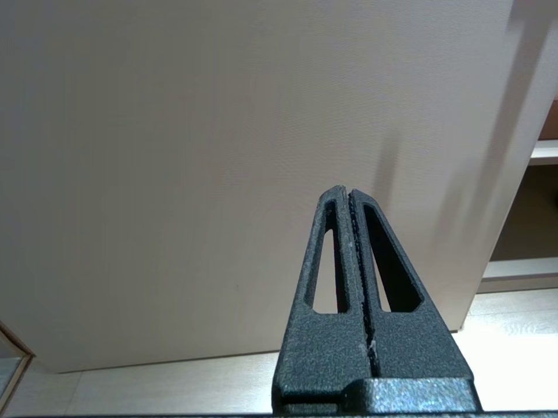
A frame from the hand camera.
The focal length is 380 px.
What's the range from the camera to point (460, 170)?
Answer:
~55.6 cm
Which of the two, point (153, 386) or point (140, 156), is further from the camera?
Answer:
point (153, 386)
which of point (125, 76) and point (31, 301) does the camera see from farther away
Answer:
point (31, 301)
